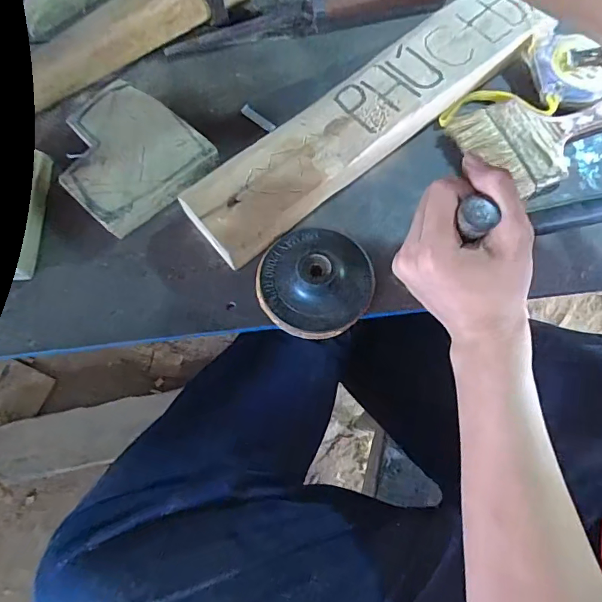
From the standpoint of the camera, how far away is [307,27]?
444mm

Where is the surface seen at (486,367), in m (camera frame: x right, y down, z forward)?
(0.122, 0.044, 0.299)

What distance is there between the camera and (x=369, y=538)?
1.124 feet

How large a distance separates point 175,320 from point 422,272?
0.192m

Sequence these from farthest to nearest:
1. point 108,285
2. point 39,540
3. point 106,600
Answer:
point 39,540 > point 108,285 > point 106,600

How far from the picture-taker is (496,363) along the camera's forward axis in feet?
0.977

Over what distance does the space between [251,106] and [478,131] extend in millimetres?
206

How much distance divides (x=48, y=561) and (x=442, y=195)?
36.5 centimetres

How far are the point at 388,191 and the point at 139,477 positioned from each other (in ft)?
1.040

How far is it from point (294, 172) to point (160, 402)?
80.9cm

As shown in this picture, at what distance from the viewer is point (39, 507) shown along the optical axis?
0.959 meters

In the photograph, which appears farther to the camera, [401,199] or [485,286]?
[401,199]

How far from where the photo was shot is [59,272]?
37.9cm

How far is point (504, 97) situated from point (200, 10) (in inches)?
11.74

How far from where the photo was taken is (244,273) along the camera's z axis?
1.209 feet

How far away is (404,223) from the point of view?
0.384 meters

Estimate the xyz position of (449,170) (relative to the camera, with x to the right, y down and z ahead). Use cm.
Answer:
(13.0, -11.4, 39.7)

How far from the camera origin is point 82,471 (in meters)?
0.975

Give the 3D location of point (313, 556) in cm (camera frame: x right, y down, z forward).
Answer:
(0.9, 18.5, 33.0)

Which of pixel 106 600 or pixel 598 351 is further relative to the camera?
pixel 598 351

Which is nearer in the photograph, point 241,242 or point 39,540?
point 241,242

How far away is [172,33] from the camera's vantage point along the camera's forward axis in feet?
1.434

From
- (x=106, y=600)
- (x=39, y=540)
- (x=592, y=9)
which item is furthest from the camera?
(x=39, y=540)
